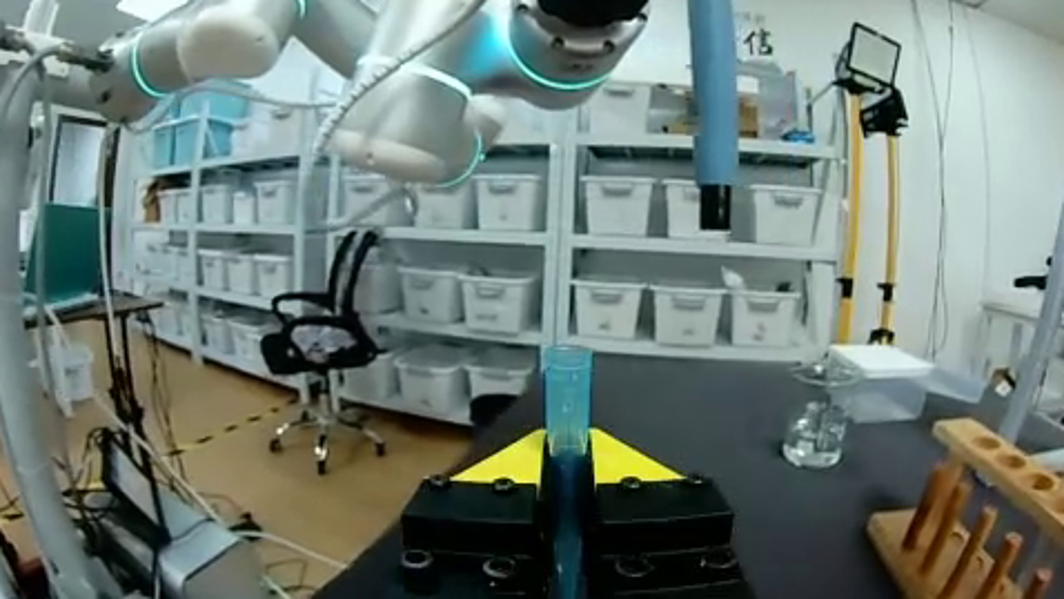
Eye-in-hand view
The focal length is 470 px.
The white box at (617, 199) — depth? A rough figure will do.
6 ft

